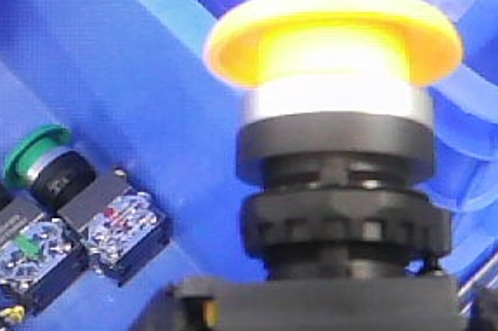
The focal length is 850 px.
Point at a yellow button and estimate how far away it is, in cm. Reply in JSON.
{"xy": [321, 28], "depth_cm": 11.4}
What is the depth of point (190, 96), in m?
0.31
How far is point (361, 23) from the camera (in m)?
0.12
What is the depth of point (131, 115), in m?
0.36
